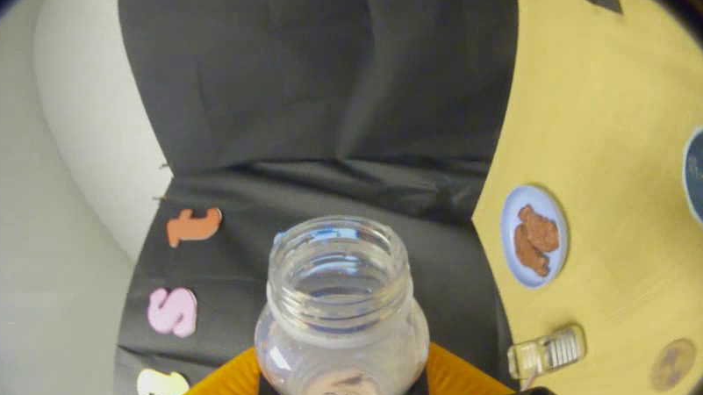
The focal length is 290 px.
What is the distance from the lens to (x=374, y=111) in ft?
3.222

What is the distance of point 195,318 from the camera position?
0.727m

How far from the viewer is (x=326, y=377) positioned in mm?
81

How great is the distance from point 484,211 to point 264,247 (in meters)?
0.679

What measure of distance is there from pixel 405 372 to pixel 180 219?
1.286 m

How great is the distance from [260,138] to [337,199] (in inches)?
18.56

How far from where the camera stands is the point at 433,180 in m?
0.984

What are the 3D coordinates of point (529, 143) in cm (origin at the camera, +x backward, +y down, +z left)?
(-43.4, -11.8, -31.4)

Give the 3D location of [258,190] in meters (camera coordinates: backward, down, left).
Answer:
(-1.117, -0.040, 0.373)

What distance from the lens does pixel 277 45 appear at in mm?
832

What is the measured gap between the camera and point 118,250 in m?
2.071

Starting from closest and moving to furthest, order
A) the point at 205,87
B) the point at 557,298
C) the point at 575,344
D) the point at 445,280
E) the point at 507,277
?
the point at 575,344
the point at 557,298
the point at 507,277
the point at 445,280
the point at 205,87

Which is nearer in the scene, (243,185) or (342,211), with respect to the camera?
(342,211)

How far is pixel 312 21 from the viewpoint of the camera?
0.754 metres

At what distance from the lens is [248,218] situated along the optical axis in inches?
40.69

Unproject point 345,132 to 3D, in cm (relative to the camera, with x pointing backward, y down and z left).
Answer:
(-106.6, -28.5, 2.2)

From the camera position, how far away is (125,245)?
2185 mm

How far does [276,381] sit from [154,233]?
1340 mm

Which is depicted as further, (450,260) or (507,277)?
(450,260)

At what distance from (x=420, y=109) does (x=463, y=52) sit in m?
0.285

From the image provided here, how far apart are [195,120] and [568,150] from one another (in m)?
1.316

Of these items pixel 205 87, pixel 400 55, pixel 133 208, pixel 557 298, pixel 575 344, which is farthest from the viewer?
pixel 133 208

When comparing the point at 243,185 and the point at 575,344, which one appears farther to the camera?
the point at 243,185
